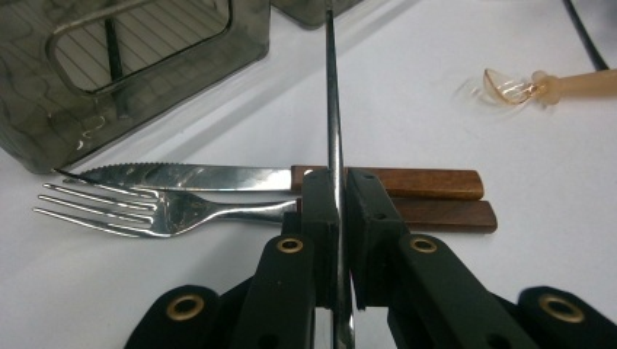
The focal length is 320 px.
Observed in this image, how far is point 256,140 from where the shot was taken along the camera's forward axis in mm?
176

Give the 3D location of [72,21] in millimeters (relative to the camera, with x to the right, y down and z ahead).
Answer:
(-86, -56, 114)

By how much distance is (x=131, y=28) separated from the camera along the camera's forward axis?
212 mm

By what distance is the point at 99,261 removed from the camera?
134 millimetres

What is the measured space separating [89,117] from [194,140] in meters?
0.05

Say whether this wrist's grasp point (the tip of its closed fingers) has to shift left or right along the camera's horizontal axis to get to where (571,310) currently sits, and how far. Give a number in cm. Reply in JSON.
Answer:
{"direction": "right", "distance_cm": 3.6}

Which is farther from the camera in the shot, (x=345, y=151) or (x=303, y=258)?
(x=345, y=151)

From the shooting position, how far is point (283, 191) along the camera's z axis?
0.15 meters

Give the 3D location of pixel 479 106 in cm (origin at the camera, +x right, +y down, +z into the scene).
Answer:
(11.3, -4.5, 20.8)

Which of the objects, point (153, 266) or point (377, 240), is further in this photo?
point (153, 266)

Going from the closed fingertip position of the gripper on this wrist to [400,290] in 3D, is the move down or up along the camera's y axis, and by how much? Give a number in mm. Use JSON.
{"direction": "down", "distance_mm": 18}

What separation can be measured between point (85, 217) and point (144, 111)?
0.06 metres

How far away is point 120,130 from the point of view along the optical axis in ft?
0.53

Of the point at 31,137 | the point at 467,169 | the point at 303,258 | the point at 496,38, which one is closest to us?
the point at 303,258

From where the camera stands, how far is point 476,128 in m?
0.20

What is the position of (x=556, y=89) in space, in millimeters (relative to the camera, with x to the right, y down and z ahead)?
(165, -57, 208)

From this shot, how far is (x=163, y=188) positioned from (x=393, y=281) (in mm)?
120

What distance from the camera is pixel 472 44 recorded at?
244 mm

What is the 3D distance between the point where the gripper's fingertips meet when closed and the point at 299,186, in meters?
0.04

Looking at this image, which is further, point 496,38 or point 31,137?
point 496,38

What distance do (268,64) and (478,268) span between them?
0.558ft

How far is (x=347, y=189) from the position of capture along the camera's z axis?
0.314 ft

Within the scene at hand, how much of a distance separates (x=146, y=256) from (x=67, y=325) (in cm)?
3.5

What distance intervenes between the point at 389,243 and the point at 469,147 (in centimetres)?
14.0

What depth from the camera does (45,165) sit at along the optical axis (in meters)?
0.14

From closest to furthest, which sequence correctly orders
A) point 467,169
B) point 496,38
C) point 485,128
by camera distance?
point 467,169 < point 485,128 < point 496,38

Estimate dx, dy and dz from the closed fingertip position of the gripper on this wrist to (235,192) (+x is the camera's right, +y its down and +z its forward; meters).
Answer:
(-0.046, 0.001, 0.041)
